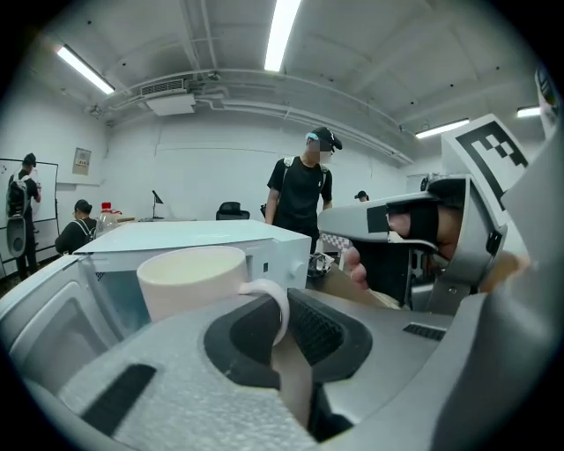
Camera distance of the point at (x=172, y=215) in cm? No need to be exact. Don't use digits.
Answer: two hundred fourteen centimetres
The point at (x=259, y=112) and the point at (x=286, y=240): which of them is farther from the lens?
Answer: the point at (x=259, y=112)
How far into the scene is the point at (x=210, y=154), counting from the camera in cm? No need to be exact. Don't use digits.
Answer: two hundred seventeen centimetres
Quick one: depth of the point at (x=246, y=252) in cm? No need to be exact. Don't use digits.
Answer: twenty-five centimetres
